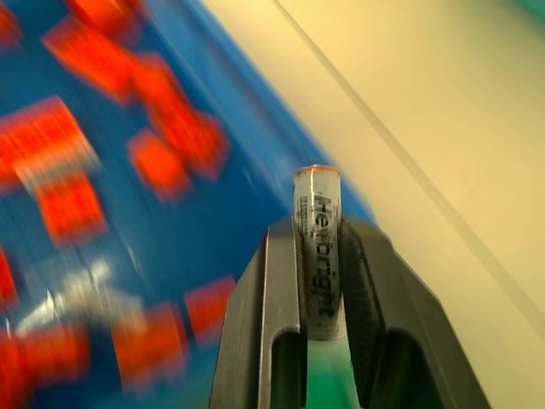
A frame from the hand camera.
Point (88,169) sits 0.215 m from the camera.
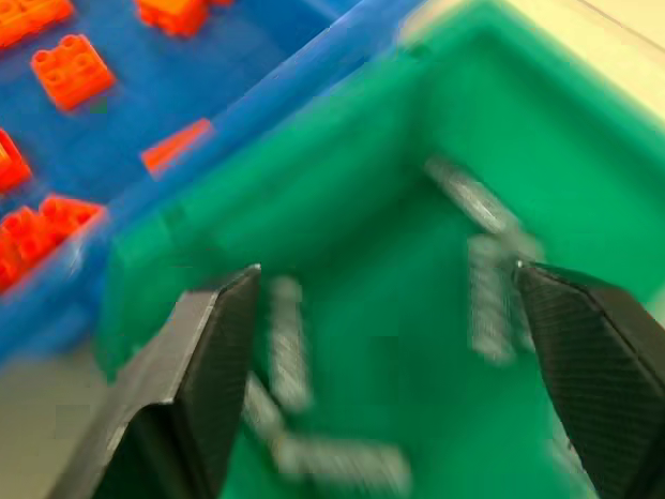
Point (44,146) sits 0.210 m from the camera.
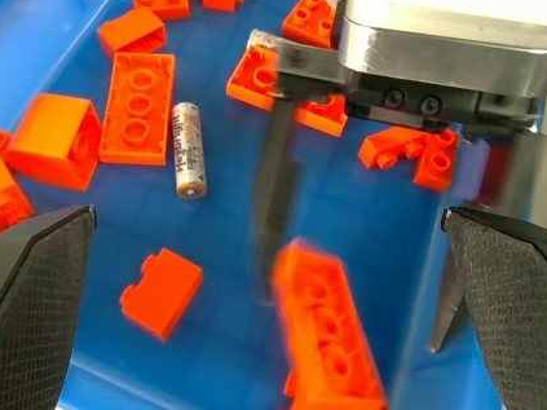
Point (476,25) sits 0.105 m from the camera.
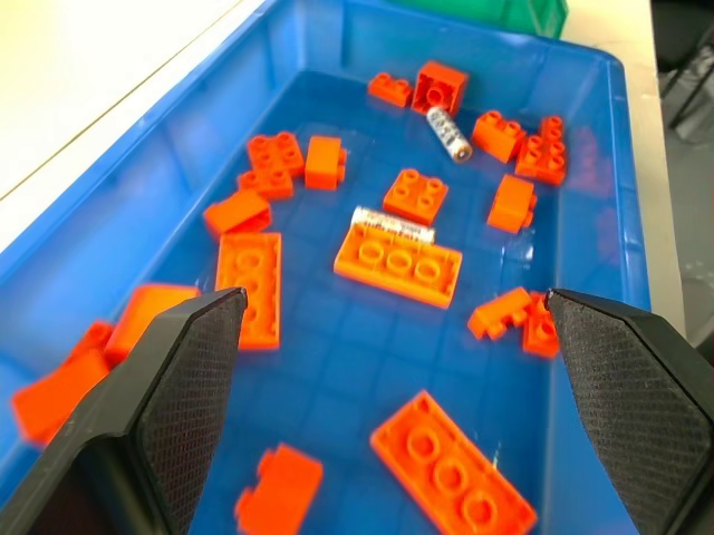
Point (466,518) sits 0.157 m from the camera.
